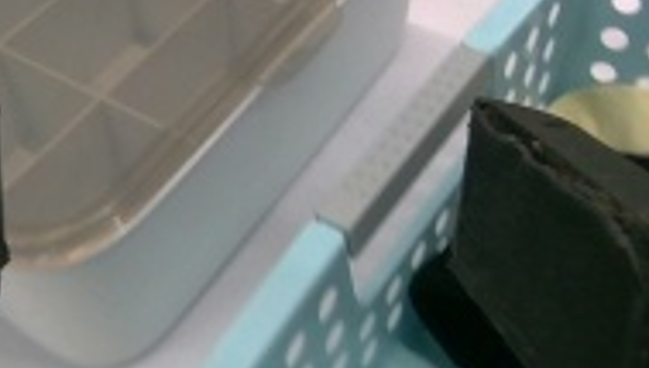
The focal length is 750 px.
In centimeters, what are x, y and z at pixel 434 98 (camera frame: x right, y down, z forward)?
(3.1, -2.5, 22.5)

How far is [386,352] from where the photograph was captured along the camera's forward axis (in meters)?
0.256

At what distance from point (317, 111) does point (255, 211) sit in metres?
0.045

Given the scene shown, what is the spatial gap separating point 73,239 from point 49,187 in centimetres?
5.6

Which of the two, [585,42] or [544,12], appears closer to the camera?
[544,12]

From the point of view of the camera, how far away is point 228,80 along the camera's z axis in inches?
9.20

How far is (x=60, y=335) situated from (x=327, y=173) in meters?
0.128

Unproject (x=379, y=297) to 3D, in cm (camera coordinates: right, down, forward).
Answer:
(1.4, 3.2, 22.8)

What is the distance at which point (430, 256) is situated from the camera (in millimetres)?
250

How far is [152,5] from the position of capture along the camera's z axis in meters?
0.313

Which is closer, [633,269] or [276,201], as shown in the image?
[633,269]

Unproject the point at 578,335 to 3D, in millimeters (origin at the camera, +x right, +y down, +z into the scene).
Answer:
(25, 15, 85)

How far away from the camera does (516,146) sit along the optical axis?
0.309 feet

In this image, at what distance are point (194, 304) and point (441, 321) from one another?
0.087m

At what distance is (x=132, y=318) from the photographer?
0.780 ft

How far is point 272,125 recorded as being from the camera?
25.8 cm

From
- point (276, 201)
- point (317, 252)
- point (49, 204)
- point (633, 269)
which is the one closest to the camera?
point (633, 269)

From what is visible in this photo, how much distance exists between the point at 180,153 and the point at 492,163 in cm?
13.2

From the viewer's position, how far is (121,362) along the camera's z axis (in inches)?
10.09

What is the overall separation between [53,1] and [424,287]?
193mm

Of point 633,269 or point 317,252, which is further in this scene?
point 317,252

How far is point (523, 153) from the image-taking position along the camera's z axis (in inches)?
3.67

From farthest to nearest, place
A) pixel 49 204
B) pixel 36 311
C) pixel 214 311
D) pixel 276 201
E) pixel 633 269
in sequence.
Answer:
pixel 276 201 → pixel 214 311 → pixel 49 204 → pixel 36 311 → pixel 633 269
